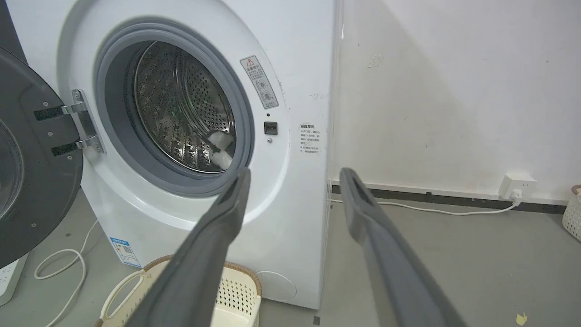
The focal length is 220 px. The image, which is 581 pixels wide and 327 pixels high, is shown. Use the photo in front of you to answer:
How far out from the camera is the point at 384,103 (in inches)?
31.55

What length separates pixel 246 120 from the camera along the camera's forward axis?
1.217 ft

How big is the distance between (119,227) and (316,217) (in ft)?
1.754

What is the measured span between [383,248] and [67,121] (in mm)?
600

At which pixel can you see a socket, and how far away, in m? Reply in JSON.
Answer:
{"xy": [517, 185], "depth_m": 0.777}

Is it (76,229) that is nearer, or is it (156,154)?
(156,154)

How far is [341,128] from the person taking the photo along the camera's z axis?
2.870 ft

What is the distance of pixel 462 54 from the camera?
68.6cm

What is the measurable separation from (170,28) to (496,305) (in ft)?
3.095

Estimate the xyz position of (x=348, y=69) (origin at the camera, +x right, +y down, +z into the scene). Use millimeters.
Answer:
(210, -330, 787)

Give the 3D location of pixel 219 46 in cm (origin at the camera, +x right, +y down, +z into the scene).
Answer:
(-10.6, -17.4, 33.1)

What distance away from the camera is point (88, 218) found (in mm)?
901

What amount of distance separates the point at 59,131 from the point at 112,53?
195mm

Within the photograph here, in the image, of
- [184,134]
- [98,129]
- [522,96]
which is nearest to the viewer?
[98,129]

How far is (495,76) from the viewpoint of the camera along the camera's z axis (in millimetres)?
687

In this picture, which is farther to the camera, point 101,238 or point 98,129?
point 101,238

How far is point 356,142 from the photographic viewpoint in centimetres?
88.3

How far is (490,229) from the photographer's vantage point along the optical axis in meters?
0.763
